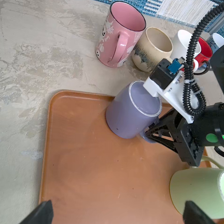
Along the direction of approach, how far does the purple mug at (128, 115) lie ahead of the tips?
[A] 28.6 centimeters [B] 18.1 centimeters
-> B
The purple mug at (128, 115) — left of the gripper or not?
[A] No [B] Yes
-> A
